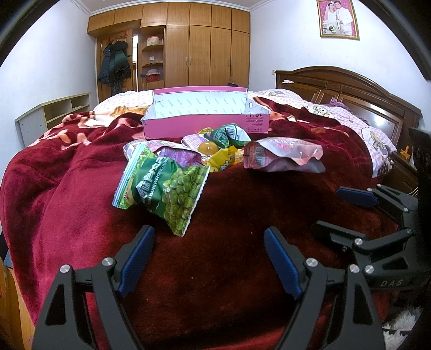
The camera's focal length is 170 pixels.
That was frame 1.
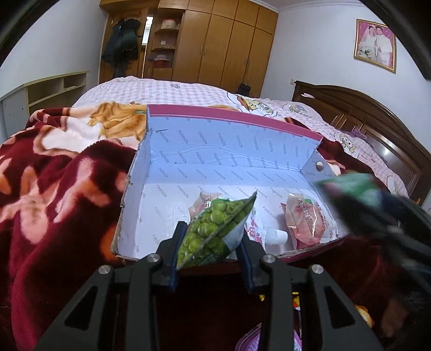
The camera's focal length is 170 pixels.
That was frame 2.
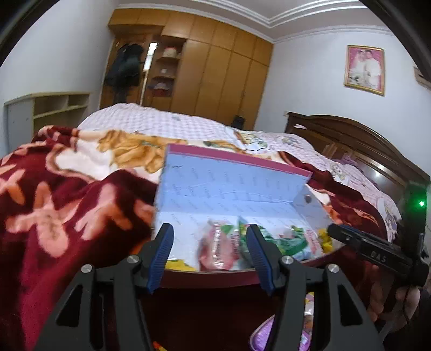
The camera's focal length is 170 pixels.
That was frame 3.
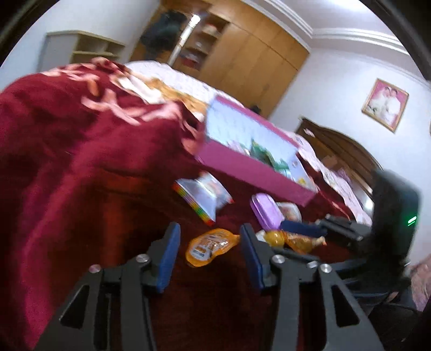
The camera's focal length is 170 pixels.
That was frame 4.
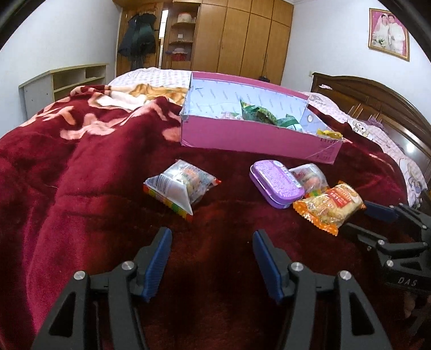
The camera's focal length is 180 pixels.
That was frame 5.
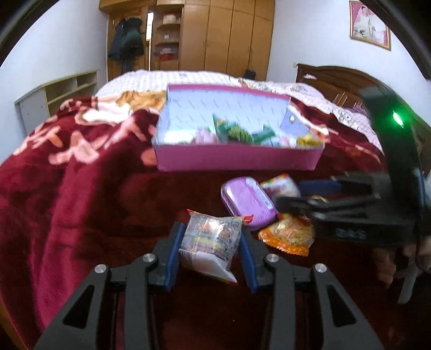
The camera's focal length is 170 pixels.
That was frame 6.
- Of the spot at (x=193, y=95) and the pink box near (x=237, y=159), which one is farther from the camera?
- the spot at (x=193, y=95)
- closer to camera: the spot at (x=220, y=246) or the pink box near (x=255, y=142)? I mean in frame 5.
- the spot at (x=220, y=246)
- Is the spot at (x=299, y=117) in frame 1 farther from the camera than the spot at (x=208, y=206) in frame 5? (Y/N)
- Y
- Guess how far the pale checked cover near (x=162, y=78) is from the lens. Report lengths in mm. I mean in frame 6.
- about 797 mm
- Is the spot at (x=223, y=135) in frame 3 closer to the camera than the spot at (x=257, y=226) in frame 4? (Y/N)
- N
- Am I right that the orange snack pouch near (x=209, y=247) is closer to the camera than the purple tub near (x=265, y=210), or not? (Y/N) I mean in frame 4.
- Y
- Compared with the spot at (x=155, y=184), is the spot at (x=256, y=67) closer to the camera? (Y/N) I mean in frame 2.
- N
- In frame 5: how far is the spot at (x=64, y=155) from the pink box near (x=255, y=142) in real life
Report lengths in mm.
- about 289 mm
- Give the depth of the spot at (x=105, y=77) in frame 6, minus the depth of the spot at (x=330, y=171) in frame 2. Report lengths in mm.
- 2101 mm
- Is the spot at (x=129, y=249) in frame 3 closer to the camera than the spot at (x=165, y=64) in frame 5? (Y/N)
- Y
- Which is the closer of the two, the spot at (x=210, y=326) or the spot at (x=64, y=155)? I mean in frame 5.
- the spot at (x=210, y=326)
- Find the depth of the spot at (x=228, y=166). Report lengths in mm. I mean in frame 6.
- about 234 mm
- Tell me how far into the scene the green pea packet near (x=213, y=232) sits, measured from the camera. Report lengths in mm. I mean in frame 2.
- about 82 mm
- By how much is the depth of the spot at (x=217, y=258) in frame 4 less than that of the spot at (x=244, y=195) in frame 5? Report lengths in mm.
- 34 mm
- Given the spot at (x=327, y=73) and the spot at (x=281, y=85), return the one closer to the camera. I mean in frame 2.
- the spot at (x=327, y=73)
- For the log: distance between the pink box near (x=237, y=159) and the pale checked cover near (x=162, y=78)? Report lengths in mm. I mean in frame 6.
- about 873 mm
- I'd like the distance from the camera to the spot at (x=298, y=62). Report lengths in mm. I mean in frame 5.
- about 2227 mm
